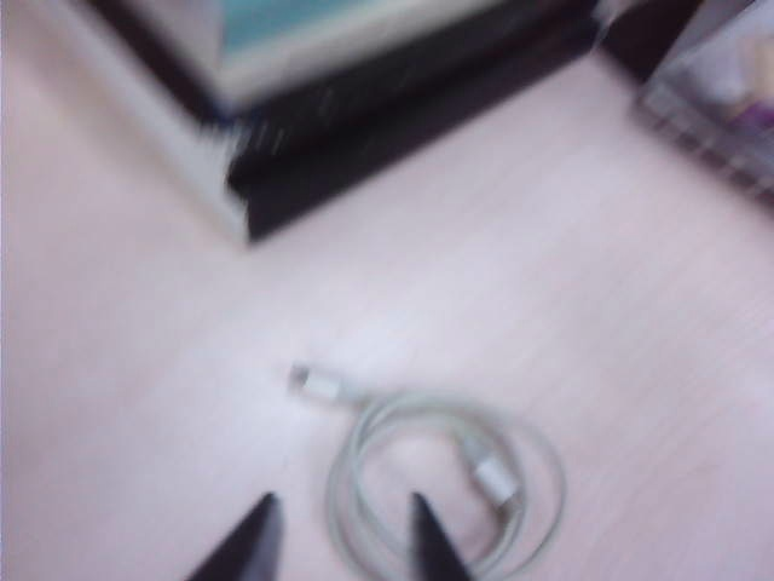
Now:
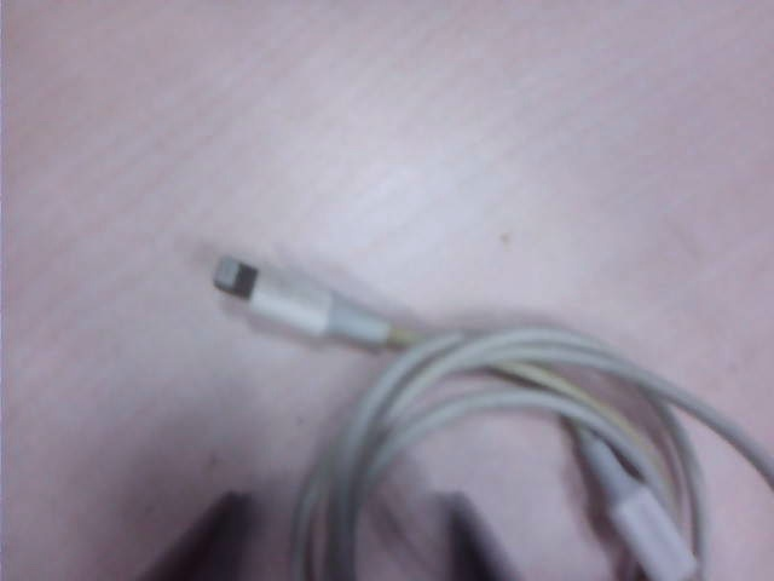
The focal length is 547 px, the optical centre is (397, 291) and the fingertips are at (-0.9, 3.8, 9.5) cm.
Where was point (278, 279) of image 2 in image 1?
[318, 372]
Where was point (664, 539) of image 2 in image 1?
[502, 473]
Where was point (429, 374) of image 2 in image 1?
[386, 409]
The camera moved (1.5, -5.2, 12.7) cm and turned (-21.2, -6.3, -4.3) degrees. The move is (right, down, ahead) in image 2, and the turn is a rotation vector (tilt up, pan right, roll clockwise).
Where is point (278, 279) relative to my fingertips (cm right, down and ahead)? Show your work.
Match in image 1: (318, 372)
Lens distortion: small
With the camera's turn undone = (318, 372) rotated by (21.2, 6.3, 4.3) degrees = (380, 163)
Parallax in y = 163 - 279 = -116 px
Pixels from centre = 163 - 291 = -128 px
Depth = (focal length × move down - pixels from centre × move ahead) / parallax = (547 × (-5.2) - (-128) × 12.7) / (-116) = (-2844.4 - (-1625.6)) / (-116) = -1218.8 / (-116) = 10.5 cm
Right of the camera = (x - centre x) × depth / focal length = (278 - 397) × 10.5 / 547 = -2.3 cm
Down from the camera = (y - centre y) × depth / focal length = (279 - 291) × 10.5 / 547 = -0.2 cm
From the fingertips = (right, down, depth) - fingertips = (-2.3, -0.2, 10.5) - (-0.9, 3.8, 9.5) = (-1.4, -4.0, 1.0) cm
Would the fingertips close on that exact spot? no
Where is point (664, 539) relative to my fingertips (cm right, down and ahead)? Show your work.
Match in image 1: (502, 473)
Lens distortion: small
With the camera's turn undone = (502, 473) rotated by (21.2, 6.3, 4.3) degrees = (553, 275)
Parallax in y = 275 - 539 = -264 px
Pixels from centre = 275 - 291 = -16 px
Depth = (focal length × move down - pixels from centre × move ahead) / parallax = (547 × (-5.2) - (-16) × 12.7) / (-264) = (-2844.4 - (-203.2)) / (-264) = -2641.2 / (-264) = 10.0 cm
Right of the camera = (x - centre x) × depth / focal length = (664 - 397) × 10.0 / 547 = 4.9 cm
Down from the camera = (y - centre y) × depth / focal length = (539 - 291) × 10.0 / 547 = 4.5 cm
From the fingertips = (right, down, depth) - fingertips = (4.9, 4.5, 10.0) - (-0.9, 3.8, 9.5) = (5.8, 0.7, 0.5) cm
Would the fingertips close on that exact spot? no
